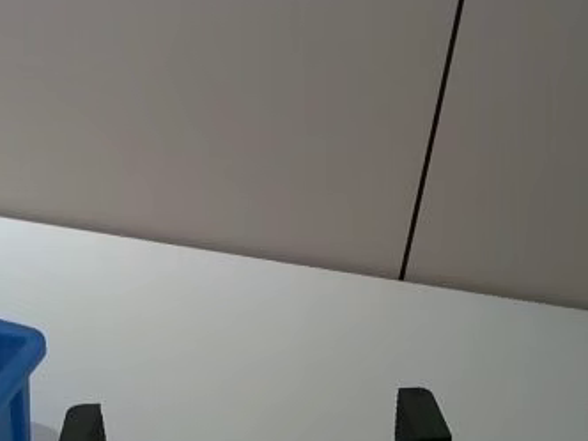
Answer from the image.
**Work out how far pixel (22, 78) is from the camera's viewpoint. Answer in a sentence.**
The camera is separated from pixel (22, 78) by 56.2 cm.

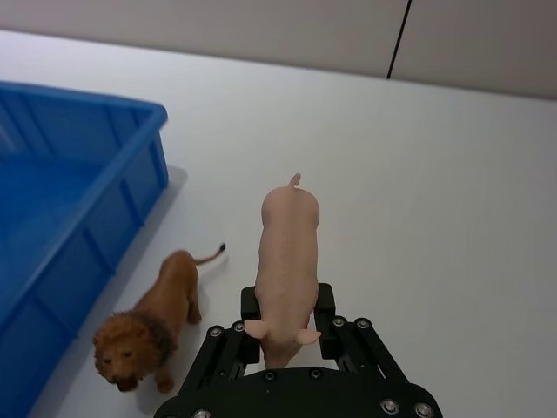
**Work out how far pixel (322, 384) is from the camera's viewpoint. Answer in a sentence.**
The camera is separated from pixel (322, 384) by 10.6 cm.

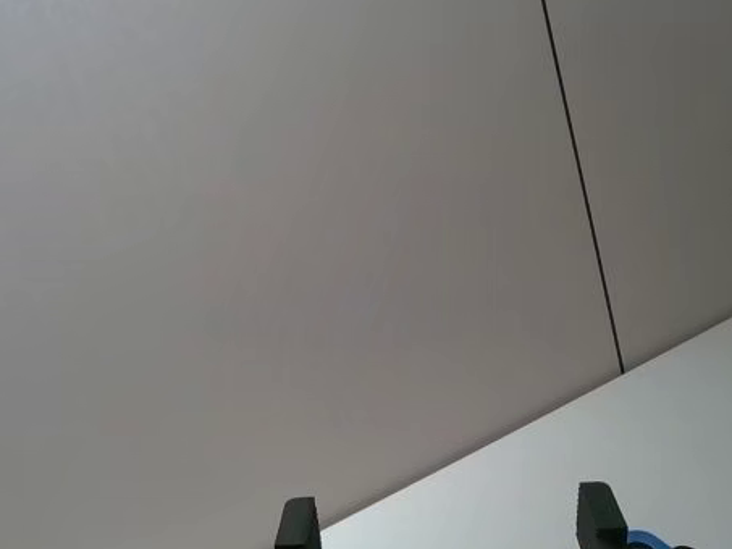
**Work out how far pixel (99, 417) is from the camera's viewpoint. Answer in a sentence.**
The camera is separated from pixel (99, 417) by 49.0 cm.

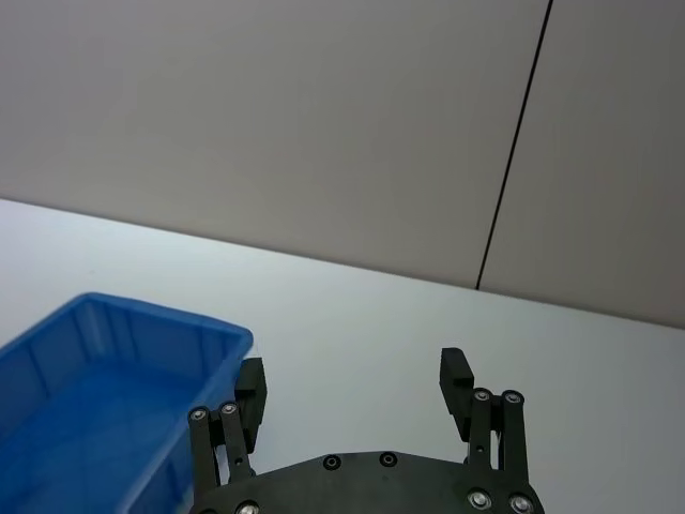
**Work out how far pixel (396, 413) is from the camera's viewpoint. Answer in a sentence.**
The camera is separated from pixel (396, 413) by 38.6 cm.

